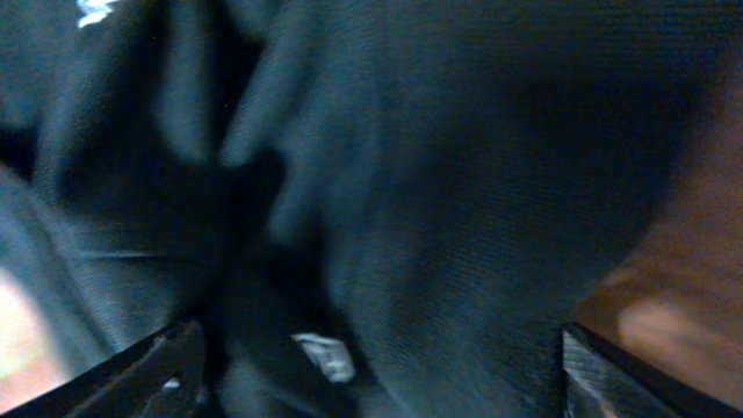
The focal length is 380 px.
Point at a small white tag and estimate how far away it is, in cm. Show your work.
Location: (322, 353)
Endpoints: (307, 332), (353, 378)
Span in pixels = √((353 - 307)² + (378 - 332)²) = 65 px
Real span ≈ 1.9 cm
Depth = focal length · real span / span in pixels = 380 · 1.9 / 65 = 11.1 cm
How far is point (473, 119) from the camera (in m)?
0.083
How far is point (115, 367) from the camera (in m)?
0.069
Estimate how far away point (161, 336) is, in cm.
8.1
